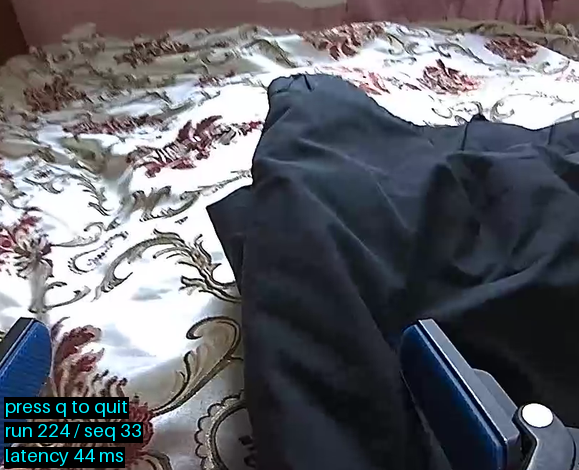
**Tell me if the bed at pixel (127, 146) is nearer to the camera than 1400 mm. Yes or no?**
Yes

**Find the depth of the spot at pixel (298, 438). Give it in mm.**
Around 124 mm

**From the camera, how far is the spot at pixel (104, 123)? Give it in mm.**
Around 757 mm

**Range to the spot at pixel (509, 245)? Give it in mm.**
Around 182 mm

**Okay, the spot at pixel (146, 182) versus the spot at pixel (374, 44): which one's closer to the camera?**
The spot at pixel (146, 182)

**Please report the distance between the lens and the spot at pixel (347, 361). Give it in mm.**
Around 141 mm

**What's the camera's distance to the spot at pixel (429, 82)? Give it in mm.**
Around 824 mm

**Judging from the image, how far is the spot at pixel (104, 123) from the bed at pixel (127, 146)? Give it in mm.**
Around 209 mm

